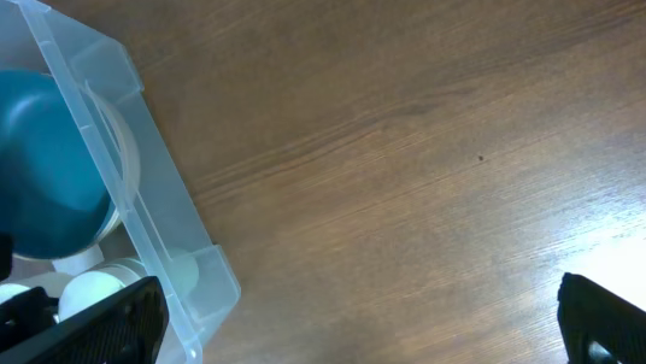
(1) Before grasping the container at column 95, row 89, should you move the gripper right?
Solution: no
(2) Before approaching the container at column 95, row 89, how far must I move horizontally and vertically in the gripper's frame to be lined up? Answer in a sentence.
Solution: Move the gripper 0.257 metres left and 0.029 metres down.
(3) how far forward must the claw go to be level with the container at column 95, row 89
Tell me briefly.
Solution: 0.303 metres along the approach axis.
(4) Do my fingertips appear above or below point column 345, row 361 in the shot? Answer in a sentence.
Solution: In the shot, the fingertips are above point column 345, row 361.
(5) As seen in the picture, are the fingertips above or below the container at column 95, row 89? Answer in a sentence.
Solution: In the picture, the fingertips are below the container at column 95, row 89.
